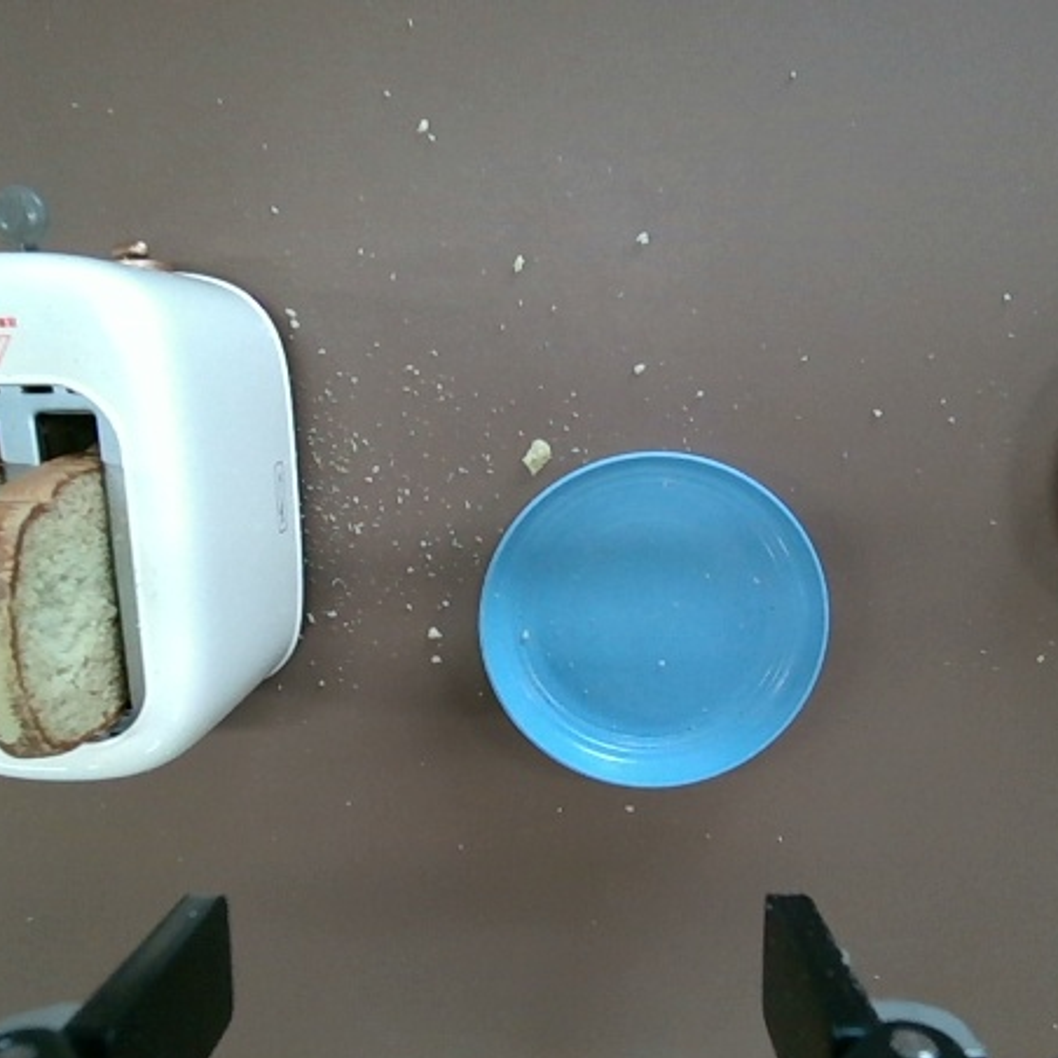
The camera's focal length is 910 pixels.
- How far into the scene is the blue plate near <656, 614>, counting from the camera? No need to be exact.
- The camera is 53 cm from the blue plate near <656, 614>.
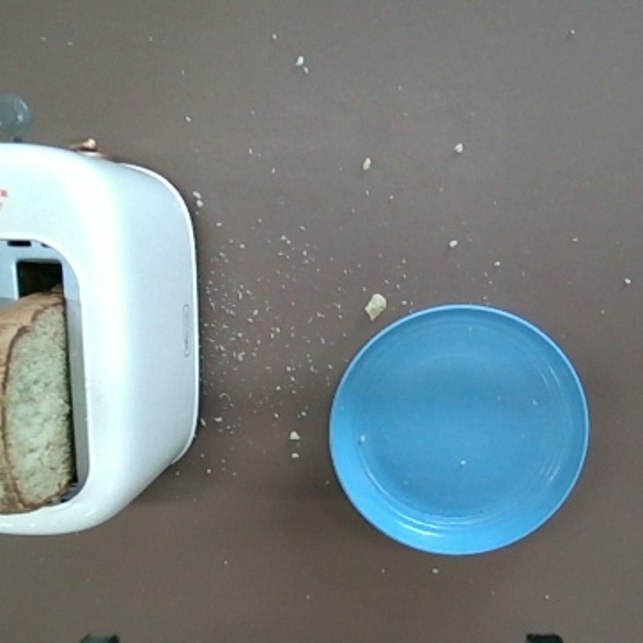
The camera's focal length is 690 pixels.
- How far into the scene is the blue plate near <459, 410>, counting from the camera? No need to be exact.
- The camera is 54 cm from the blue plate near <459, 410>.
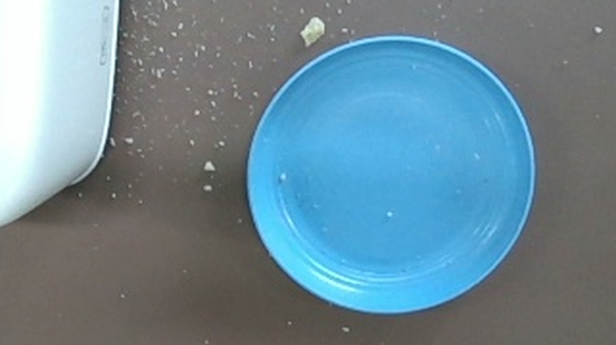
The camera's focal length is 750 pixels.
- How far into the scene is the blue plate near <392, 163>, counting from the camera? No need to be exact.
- The camera is 53 cm from the blue plate near <392, 163>.
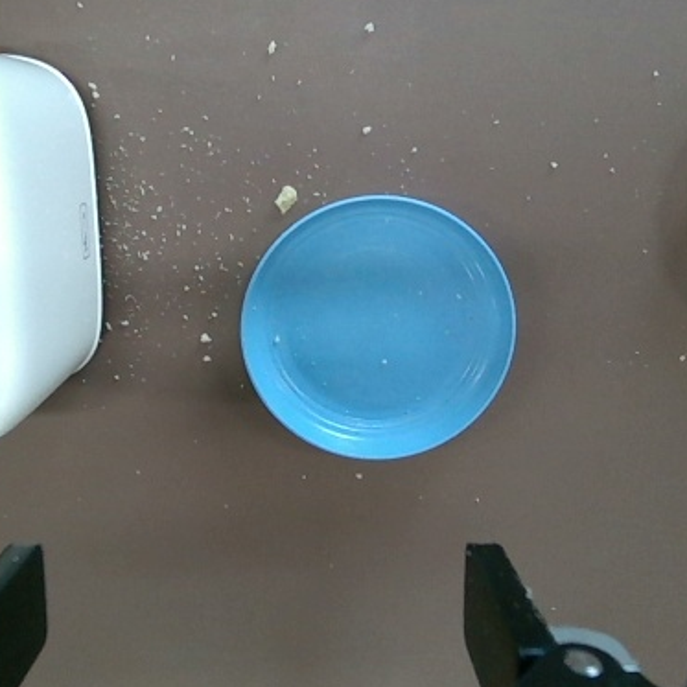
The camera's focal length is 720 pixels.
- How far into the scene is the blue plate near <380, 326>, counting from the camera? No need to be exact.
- The camera is 53 cm from the blue plate near <380, 326>.
